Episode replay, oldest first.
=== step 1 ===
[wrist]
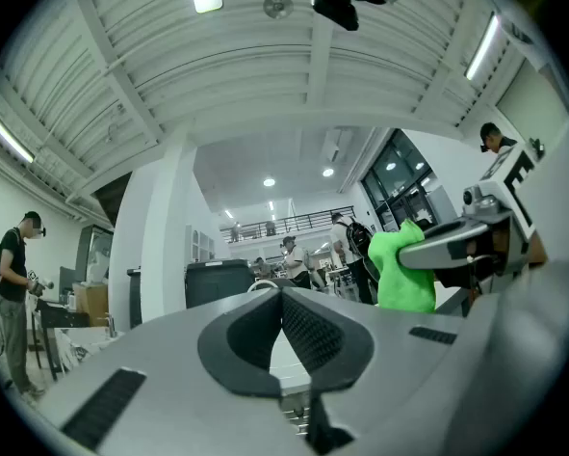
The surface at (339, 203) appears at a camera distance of 7.0 m.
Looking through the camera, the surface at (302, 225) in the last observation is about 6.6 m away.
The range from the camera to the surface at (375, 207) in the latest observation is 5.8 m.
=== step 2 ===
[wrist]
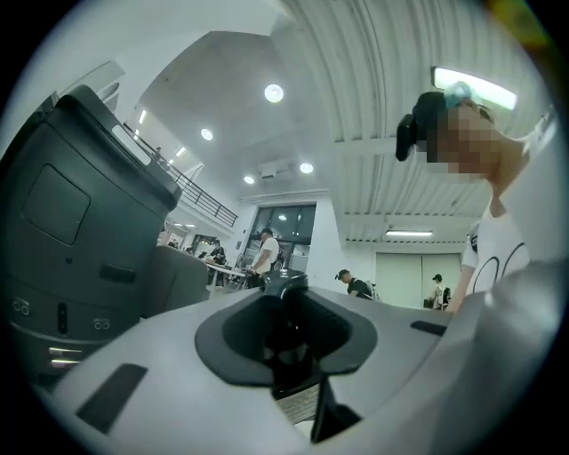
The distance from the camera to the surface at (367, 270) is 3.7 m.
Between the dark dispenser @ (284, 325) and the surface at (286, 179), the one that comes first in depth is the dark dispenser @ (284, 325).
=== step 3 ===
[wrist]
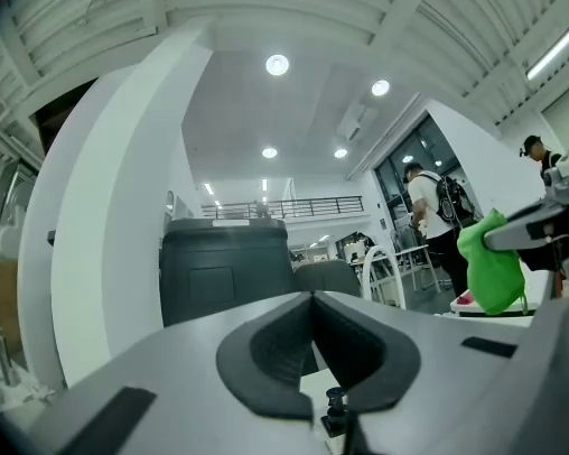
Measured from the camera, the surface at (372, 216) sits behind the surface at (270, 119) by 2.1 m.
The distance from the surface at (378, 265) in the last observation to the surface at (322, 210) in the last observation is 4.4 m.
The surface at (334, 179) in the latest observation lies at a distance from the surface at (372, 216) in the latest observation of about 2.3 m.
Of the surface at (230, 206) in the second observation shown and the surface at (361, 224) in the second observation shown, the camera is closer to the surface at (361, 224) in the second observation shown.
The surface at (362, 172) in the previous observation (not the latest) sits 1.9 m from the camera.
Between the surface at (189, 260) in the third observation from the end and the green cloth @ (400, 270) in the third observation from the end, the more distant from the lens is the surface at (189, 260) in the third observation from the end.
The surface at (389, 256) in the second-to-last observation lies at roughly 3.7 m from the camera.
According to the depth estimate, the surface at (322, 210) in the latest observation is 6.4 m from the camera.
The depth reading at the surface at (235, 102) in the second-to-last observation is 3.0 m.
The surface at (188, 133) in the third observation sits 4.2 m from the camera.
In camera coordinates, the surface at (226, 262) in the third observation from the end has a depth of 1.0 m.
